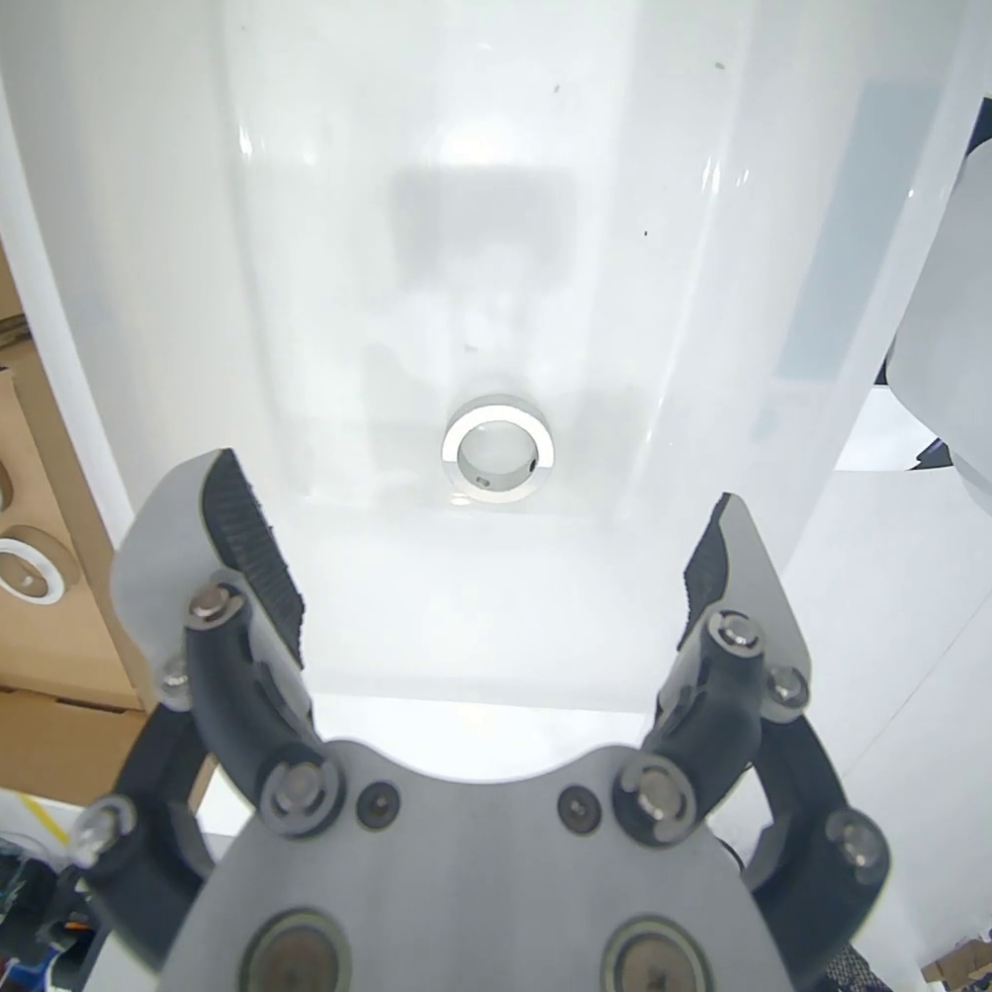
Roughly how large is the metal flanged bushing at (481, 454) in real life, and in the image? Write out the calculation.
Physical size ≈ 4.8 cm
Edge pixels: (444, 467), (550, 432)
Apparent size = √((550 - 444)² + (467 - 432)²) = 112 px
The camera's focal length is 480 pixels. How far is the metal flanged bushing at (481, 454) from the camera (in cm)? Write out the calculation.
Depth = focal length · physical size / apparent size = 480 · 4.8 / 112 = 20.6 cm
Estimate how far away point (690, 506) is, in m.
0.228
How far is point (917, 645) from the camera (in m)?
1.140
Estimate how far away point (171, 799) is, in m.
0.068
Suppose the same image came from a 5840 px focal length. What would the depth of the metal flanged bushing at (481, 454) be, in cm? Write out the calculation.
Depth = focal length · physical size / apparent size = 5840 · 4.8 / 112 = 250.3 cm
